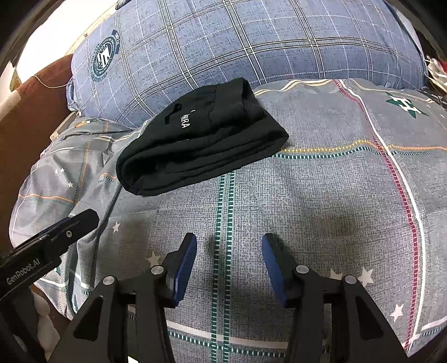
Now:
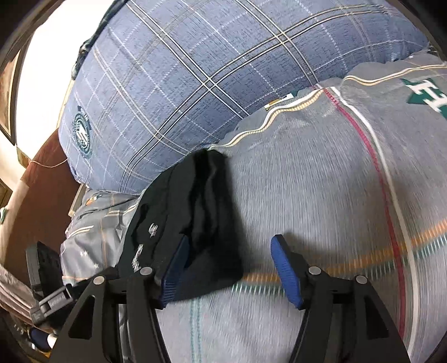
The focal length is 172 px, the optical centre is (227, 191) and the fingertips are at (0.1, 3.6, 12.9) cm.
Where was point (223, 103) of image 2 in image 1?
[252, 68]
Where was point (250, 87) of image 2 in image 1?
[276, 64]
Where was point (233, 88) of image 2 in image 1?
[264, 61]
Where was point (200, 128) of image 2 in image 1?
[225, 80]
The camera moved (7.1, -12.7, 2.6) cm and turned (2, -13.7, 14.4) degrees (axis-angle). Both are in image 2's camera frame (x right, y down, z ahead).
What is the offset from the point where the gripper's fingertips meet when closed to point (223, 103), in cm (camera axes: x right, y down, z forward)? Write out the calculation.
Match in image 1: (252, 68)
Lens distortion: large, but it has little effect on this depth
With the camera's turn undone = (252, 68) rotated by (-2, 13.7, -14.4) degrees = (262, 64)
Parallax in x = 262 − 223 = 39 px
Pixels from centre = 262 − 227 = 35 px
Depth = (focal length × move right − pixels from centre × move ahead) ÷ parallax = (172 × 7.1 − 35 × 2.6) ÷ 39 = (1221.2 − 91) ÷ 39 = 1130.2 ÷ 39 = 29.0 cm
Right of the camera ≈ -0.7 cm
Down from the camera ≈ -16.2 cm
Offset = (right, down, depth) − fingertips = (-0.7, -16.2, 29.0) − (0.1, 3.6, 12.9) = (-0.8, -19.8, 16.1) cm
Would the fingertips close on that exact spot? no
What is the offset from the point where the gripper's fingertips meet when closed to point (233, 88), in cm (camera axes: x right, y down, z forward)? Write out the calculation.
Match in image 1: (264, 61)
Lens distortion: large, but it has little effect on this depth
With the camera's turn undone = (264, 61) rotated by (-2, 13.7, -14.4) degrees = (273, 52)
Parallax in x = 273 − 233 = 40 px
Pixels from centre = 273 − 227 = 46 px
Depth = (focal length × move right − pixels from centre × move ahead) ÷ parallax = (172 × 7.1 − 46 × 2.6) ÷ 40 = (1221.2 − 119.6) ÷ 40 = 1101.6 ÷ 40 = 27.5 cm
Right of the camera ≈ 1.2 cm
Down from the camera ≈ -18.7 cm
Offset = (right, down, depth) − fingertips = (1.2, -18.7, 27.5) − (0.1, 3.6, 12.9) = (1.1, -22.3, 14.6) cm
Would the fingertips close on that exact spot? no
